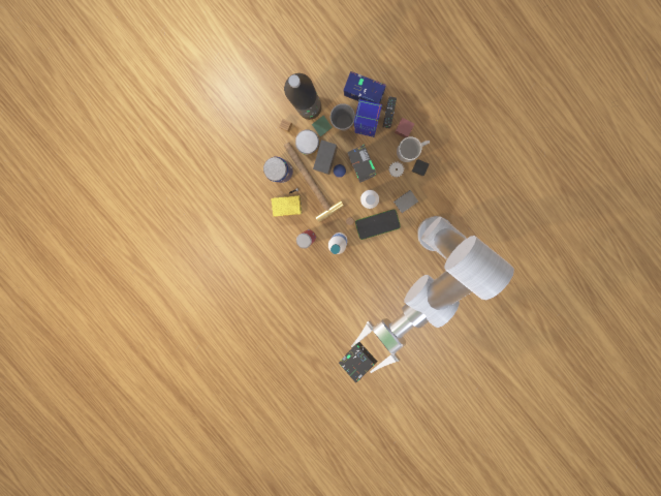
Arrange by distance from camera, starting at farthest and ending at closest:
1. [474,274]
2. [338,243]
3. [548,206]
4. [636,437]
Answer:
[636,437], [548,206], [338,243], [474,274]

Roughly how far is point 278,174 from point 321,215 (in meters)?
0.22

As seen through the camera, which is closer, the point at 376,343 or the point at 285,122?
the point at 285,122

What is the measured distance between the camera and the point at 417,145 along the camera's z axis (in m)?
1.29

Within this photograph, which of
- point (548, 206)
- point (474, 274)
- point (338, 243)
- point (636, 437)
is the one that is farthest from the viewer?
point (636, 437)

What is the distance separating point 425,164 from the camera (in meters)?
1.30

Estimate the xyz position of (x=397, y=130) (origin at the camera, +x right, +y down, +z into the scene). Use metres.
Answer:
(0.227, -0.400, 1.283)

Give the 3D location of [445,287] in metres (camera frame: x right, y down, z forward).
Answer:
(0.264, 0.091, 0.862)

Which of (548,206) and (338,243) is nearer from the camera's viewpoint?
(338,243)

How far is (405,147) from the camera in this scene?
4.366 feet

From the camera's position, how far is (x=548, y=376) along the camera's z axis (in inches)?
55.35

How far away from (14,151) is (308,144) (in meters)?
1.15

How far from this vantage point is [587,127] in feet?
4.19

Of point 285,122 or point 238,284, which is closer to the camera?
point 285,122

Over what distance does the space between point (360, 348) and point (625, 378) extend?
106.6 cm

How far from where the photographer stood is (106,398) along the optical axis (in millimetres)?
1572

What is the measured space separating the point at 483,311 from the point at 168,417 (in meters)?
1.33

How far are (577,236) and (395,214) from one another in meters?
0.65

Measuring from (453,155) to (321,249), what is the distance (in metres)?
0.58

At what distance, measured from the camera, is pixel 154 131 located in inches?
55.14

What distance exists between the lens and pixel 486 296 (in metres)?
0.78

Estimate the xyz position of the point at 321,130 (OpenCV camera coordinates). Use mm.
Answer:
(-31, -419, 1345)

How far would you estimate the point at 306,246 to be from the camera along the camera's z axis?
1277 millimetres
